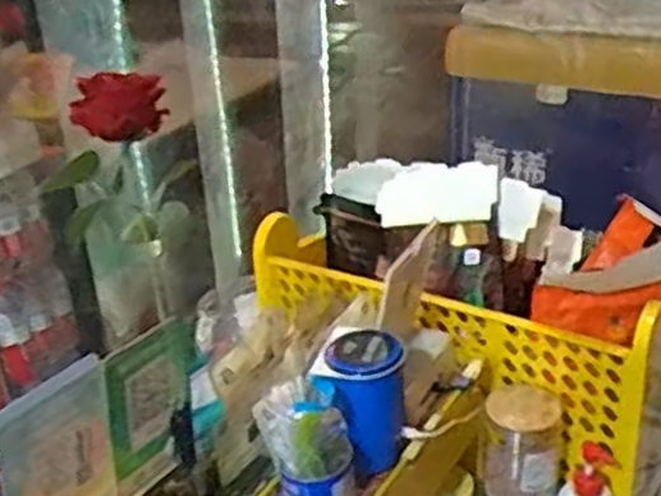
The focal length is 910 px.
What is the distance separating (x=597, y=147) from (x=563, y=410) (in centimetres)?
53.9

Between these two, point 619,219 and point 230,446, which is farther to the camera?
point 619,219

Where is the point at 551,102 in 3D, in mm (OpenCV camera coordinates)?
(369, -242, 1512)

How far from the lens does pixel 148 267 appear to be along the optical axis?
2.091m

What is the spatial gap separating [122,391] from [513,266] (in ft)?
1.616

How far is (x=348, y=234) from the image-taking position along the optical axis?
3.800 feet

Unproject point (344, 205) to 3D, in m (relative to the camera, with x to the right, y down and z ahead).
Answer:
(0.018, -0.053, 1.140)

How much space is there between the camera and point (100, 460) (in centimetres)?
69.5

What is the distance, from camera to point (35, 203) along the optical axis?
5.917 feet

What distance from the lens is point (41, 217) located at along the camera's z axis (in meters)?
1.864

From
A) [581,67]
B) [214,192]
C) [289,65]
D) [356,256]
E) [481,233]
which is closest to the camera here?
[481,233]

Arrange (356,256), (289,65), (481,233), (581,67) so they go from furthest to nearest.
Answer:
1. (289,65)
2. (581,67)
3. (356,256)
4. (481,233)

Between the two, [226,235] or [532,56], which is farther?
[226,235]

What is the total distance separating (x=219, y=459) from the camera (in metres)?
0.855

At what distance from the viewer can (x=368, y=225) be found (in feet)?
3.797

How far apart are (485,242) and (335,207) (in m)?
0.199

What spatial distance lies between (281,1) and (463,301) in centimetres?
63.5

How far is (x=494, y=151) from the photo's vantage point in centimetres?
161.0

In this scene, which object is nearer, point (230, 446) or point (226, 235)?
point (230, 446)

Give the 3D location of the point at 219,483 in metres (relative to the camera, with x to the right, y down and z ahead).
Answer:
(-0.103, 0.218, 0.849)

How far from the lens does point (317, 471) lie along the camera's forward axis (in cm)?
77.1

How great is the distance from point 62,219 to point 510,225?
45.23 inches

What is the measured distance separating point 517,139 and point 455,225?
2.088ft
